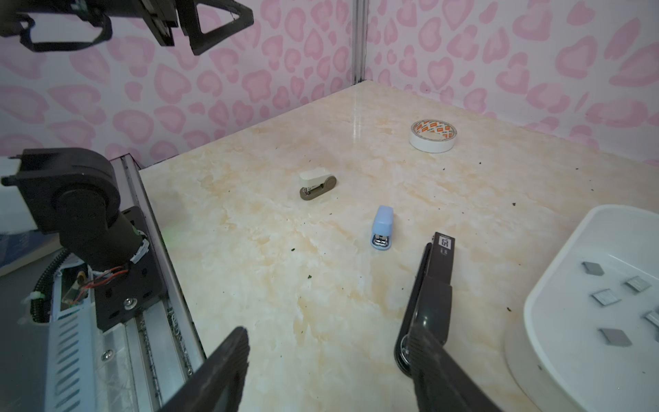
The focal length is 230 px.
Prompt: Suppose the white-and-beige mini stapler near (316,184) and the long black stapler near (433,285) were aligned directly in front of the lens, one behind the other. Which would be hidden, the white-and-beige mini stapler near (316,184) or the long black stapler near (433,285)?
A) the white-and-beige mini stapler B) the long black stapler
Response: A

Prompt: If the white-and-beige mini stapler near (316,184) were turned to face the long black stapler near (433,285), would it be facing to the left or right in the photo?
A) right B) left
Response: A

Prompt: Would telling the robot to swing its gripper leftward in the camera frame send it away from it or toward it, with respect to the long black stapler near (433,285)?
A) away from it B) toward it
Response: A

Prompt: If rows were numbered upward starting from the bottom edge, which of the white-and-beige mini stapler near (316,184) or the long black stapler near (433,285) would be in a higher-numbered row?
A) the white-and-beige mini stapler B) the long black stapler
Response: A

